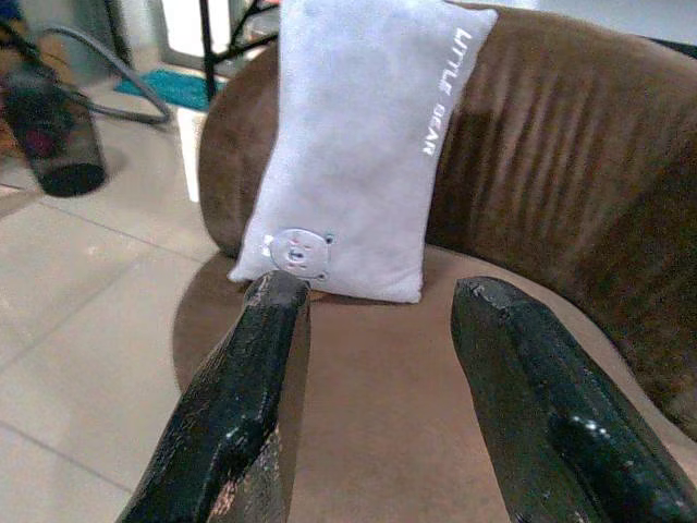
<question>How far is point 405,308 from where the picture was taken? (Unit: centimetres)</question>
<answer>approx. 62.0 cm</answer>
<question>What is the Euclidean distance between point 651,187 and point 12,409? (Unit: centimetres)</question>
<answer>approx. 118.1 cm</answer>
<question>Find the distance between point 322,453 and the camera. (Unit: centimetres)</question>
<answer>approx. 46.6 cm</answer>
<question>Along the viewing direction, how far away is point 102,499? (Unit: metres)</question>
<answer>approx. 0.769 m</answer>
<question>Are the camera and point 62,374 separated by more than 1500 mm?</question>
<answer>no</answer>
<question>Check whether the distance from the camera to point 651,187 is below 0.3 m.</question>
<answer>no</answer>
